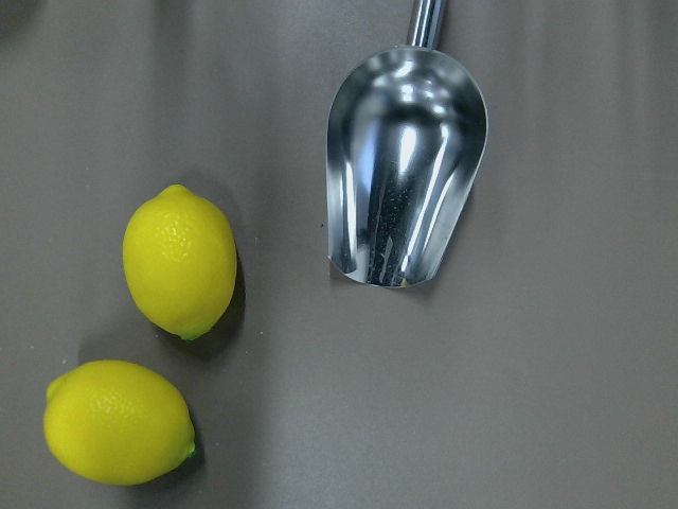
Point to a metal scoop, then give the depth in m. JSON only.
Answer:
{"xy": [405, 179], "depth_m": 0.306}

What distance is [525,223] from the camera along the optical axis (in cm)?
33.4

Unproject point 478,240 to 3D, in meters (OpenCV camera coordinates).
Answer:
(0.094, -0.009, 0.333)

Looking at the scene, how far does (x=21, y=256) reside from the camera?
1.103 ft

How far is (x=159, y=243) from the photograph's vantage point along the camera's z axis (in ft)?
0.90

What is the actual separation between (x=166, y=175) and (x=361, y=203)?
137 mm

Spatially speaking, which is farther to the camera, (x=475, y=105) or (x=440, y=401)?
(x=440, y=401)

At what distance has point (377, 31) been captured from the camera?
340 mm

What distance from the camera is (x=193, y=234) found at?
27.9 centimetres

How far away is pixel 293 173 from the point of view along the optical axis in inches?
13.24

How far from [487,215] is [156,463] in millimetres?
260

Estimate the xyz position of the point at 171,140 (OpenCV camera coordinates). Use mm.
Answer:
(-117, -78, 338)

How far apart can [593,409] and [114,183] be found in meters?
0.36

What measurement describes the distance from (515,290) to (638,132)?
13.8cm

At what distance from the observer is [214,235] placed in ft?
0.94

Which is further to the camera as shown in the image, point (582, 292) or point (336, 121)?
point (582, 292)

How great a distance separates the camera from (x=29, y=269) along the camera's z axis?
0.34 metres
